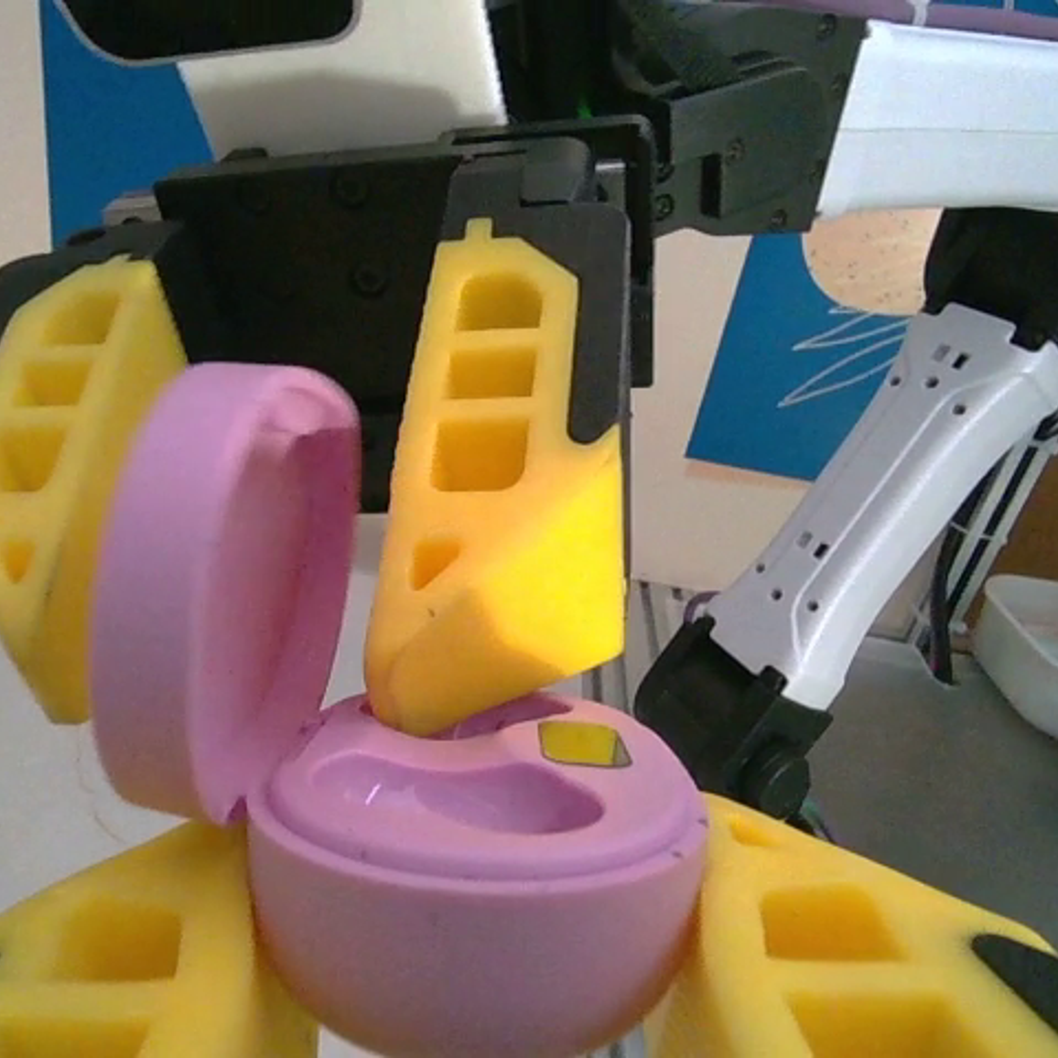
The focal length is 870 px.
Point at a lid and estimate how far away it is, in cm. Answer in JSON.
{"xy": [166, 693], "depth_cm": 6.9}
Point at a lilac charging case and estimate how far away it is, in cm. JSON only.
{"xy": [474, 891], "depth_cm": 5.9}
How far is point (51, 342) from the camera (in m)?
0.120
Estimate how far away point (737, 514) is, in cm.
74.9
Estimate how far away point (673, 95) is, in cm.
20.5
